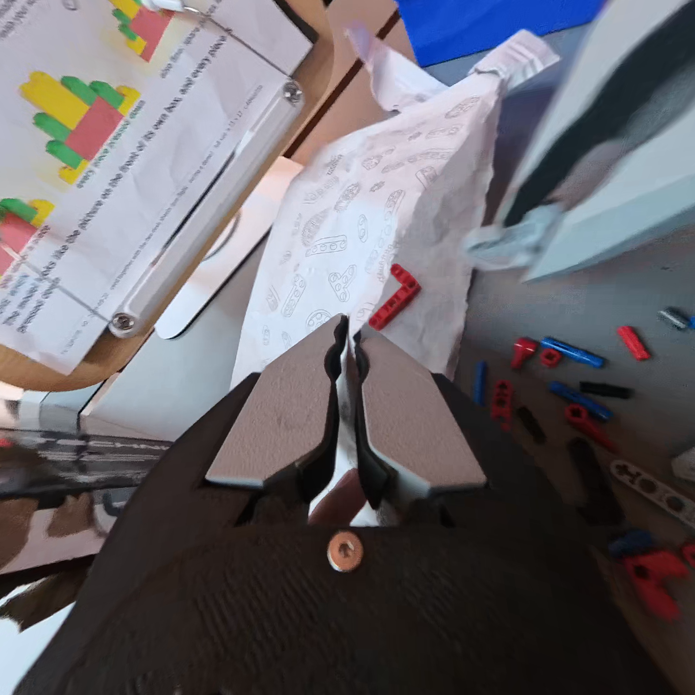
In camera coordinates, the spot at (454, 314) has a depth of 160 mm.
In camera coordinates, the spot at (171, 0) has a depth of 169 mm.
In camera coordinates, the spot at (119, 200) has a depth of 187 mm.
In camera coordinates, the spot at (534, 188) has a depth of 110 mm.
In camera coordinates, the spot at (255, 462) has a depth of 69 mm.
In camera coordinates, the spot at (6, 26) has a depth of 156 mm.
